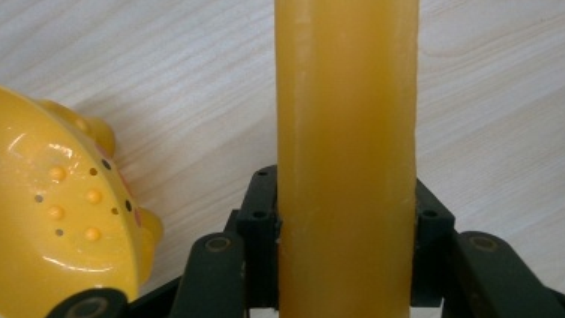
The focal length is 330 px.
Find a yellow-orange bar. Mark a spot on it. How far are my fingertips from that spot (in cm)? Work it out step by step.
Where the fingertips would meet: pixel (332, 189), depth ≈ 11.4 cm
Yellow-orange bar: pixel (345, 27), depth ≈ 6.5 cm
Forward = object depth - fingertip depth = 6.5 - 11.4 = -4.9 cm
Right of the fingertips ≈ -0.1 cm
Down from the fingertips ≈ -3.5 cm
Straight-line distance = sqrt(forward^2 + right^2 + down^2) = sqrt((-4.9)^2 + (-0.1)^2 + (-3.5)^2) = 6.0 cm
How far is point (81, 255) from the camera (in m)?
0.174
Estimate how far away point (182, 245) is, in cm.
20.3
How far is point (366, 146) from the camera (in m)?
0.068
